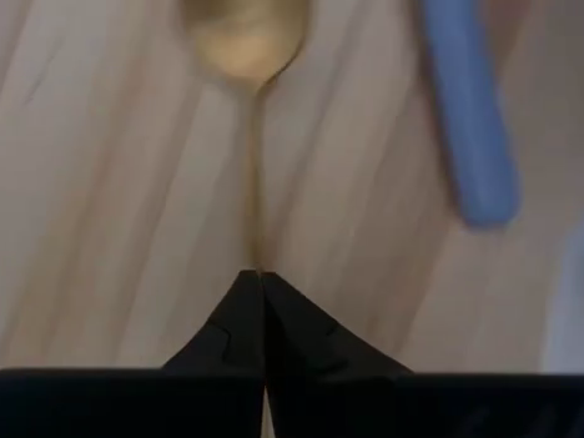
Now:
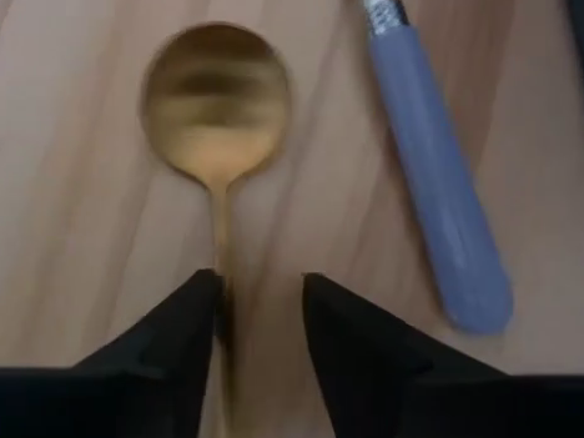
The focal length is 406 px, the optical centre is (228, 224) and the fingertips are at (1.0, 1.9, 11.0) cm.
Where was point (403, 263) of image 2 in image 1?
[425, 167]
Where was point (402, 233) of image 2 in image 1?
[426, 136]
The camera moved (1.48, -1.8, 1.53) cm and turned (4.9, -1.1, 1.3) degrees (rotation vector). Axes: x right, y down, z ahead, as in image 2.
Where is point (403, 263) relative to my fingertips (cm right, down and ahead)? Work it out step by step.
In image 1: (425, 167)
Lens distortion: small
With the camera's turn undone = (425, 167) rotated by (-4.9, 1.1, -1.3) degrees = (432, 197)
Disparity in y = 197 - 263 = -66 px
Pixels from centre = 197 - 224 = -27 px
Depth = (focal length * move down - pixels from centre * move ahead) / disparity = (406 * (-1.8) - (-27) * 1.53) / (-66) = (-730.8 - (-41.31)) / (-66) = -689.49 / (-66) = 10.4 cm
Right of the camera = (x - centre x) * depth / focal length = (403 - 228) * 10.4 / 406 = 4.5 cm
Down from the camera = (y - centre y) * depth / focal length = (263 - 224) * 10.4 / 406 = 1.0 cm
From the fingertips = (right, down, depth) - fingertips = (4.5, 1.0, 10.4) - (1.0, 1.9, 11.0) = (3.5, -0.9, -0.6) cm
Between the fingers? maybe
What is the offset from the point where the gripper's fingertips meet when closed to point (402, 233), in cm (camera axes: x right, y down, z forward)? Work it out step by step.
In image 1: (426, 136)
Lens distortion: small
With the camera's turn undone = (426, 136) rotated by (-4.9, 1.1, -1.3) degrees = (431, 167)
Disparity in y = 167 - 233 = -66 px
Pixels from centre = 167 - 224 = -57 px
Depth = (focal length * move down - pixels from centre * move ahead) / disparity = (406 * (-1.8) - (-57) * 1.53) / (-66) = (-730.8 - (-87.21)) / (-66) = -643.59 / (-66) = 9.8 cm
Right of the camera = (x - centre x) * depth / focal length = (402 - 228) * 9.8 / 406 = 4.2 cm
Down from the camera = (y - centre y) * depth / focal length = (233 - 224) * 9.8 / 406 = 0.2 cm
From the fingertips = (right, down, depth) - fingertips = (4.2, 0.2, 9.8) - (1.0, 1.9, 11.0) = (3.2, -1.7, -1.2) cm
Between the fingers? no
